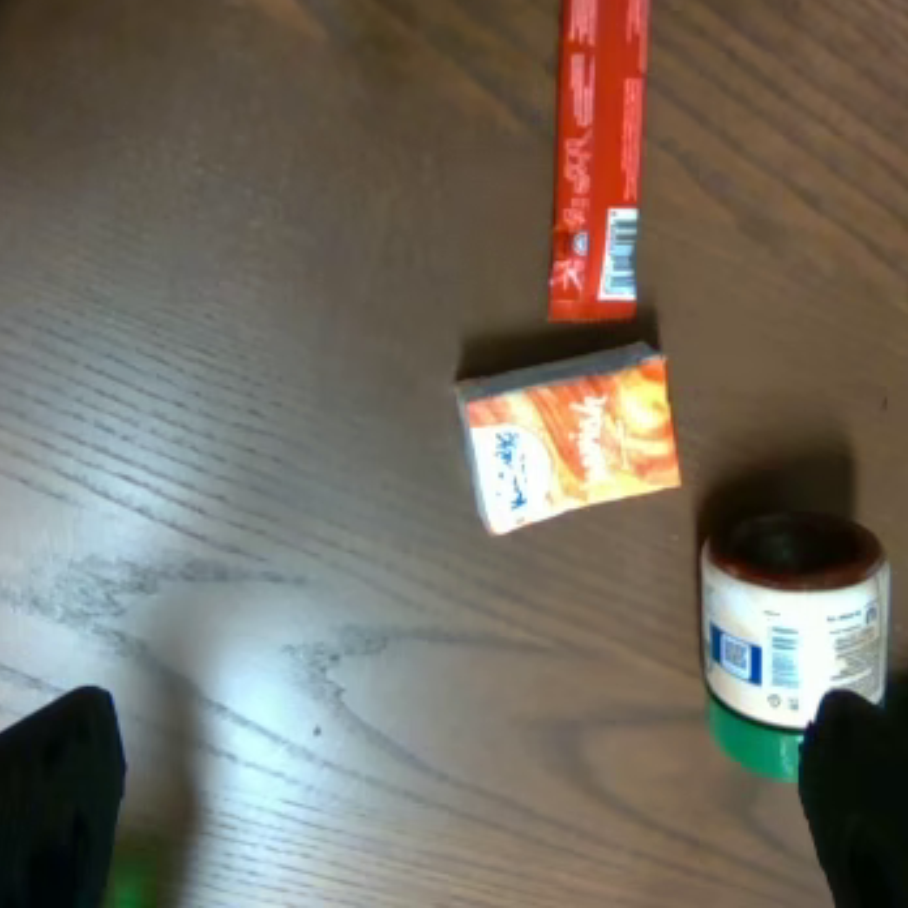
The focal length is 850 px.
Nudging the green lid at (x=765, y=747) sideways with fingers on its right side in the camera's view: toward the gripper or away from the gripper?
toward the gripper

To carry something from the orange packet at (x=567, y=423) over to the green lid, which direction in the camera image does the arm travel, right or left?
right

